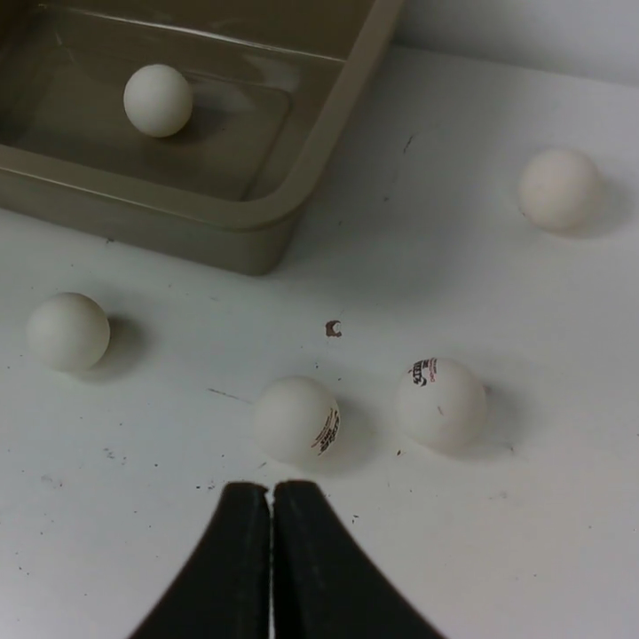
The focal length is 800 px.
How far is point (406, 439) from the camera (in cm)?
37.3
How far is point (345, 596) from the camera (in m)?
0.083
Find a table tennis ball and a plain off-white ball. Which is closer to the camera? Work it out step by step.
Table tennis ball: pixel (159, 94), depth ≈ 45.7 cm
Plain off-white ball: pixel (562, 180), depth ≈ 39.3 cm
Compare the depths: 39.3 < 45.7
Closer: plain off-white ball
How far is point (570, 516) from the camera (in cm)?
34.7
